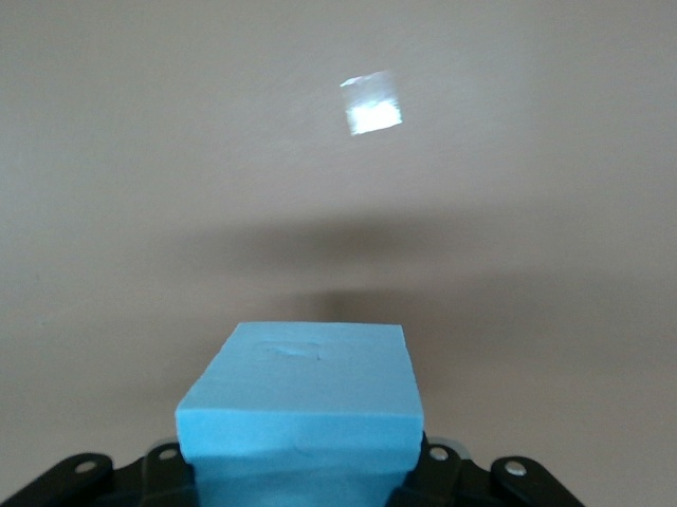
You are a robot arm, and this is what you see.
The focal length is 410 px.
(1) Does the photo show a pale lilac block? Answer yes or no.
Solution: no
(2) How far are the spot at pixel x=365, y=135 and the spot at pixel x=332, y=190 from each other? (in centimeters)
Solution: 3.6 cm
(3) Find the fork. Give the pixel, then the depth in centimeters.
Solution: not in frame
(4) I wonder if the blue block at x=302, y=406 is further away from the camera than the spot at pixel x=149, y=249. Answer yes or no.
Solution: no
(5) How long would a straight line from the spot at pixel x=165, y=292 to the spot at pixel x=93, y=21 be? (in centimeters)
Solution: 15.5 cm
